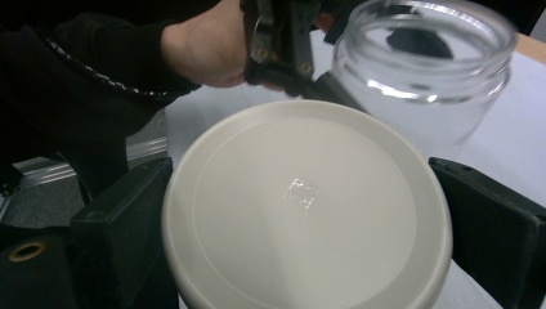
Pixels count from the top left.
- Now find how far the spot at (376, 232) is from the spot at (59, 218). I need it in centimeters. Format: JSON
- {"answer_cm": 154.4}
- Compare the depth of the spot at (233, 168) and the spot at (542, 122). Which is farther? Format: JSON
- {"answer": "spot at (542, 122)"}
- Tell me whether the spot at (376, 232) is closer to the camera than the spot at (531, 182). Format: JSON
- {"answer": true}
